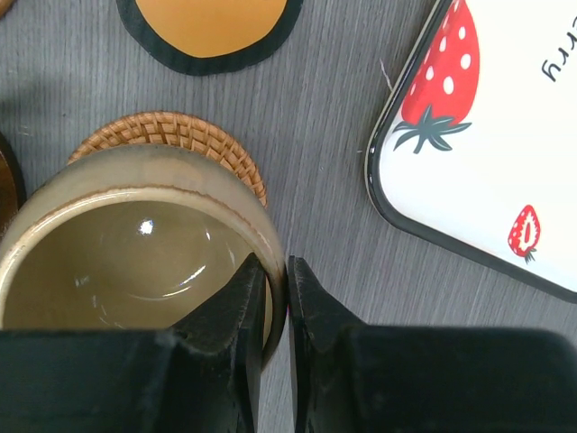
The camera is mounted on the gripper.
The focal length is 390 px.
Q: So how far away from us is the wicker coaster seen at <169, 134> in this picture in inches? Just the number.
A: 7.4
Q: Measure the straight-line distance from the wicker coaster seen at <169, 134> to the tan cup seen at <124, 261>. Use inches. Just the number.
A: 2.6
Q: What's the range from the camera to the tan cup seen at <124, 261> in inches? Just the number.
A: 6.3
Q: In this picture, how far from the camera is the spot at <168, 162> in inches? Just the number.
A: 4.7
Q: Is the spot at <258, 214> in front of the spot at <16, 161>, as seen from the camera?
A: Yes.
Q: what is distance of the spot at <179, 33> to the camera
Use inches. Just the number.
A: 7.0
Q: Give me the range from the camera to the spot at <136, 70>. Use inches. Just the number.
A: 7.1
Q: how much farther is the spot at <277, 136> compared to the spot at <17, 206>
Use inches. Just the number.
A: 1.5
